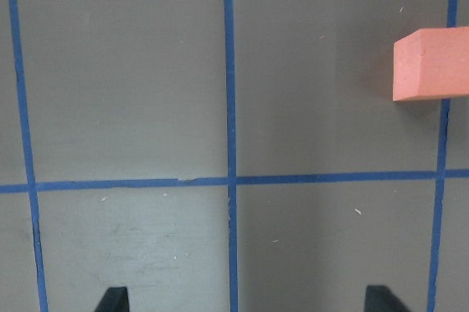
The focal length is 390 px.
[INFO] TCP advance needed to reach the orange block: 24.7 cm.
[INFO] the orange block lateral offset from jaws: Right 19.2 cm.
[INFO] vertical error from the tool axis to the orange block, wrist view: Up 12.5 cm.
